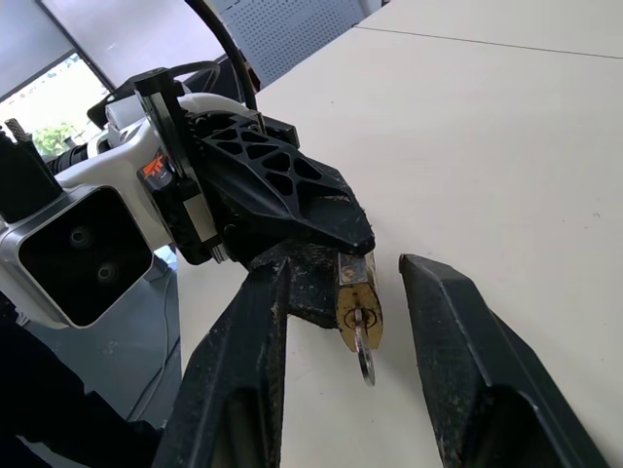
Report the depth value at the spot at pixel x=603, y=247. Depth: 18.1 cm.
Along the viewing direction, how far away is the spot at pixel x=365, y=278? Looks like 9.2 cm.
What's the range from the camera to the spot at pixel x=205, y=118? Around 14.3 cm.
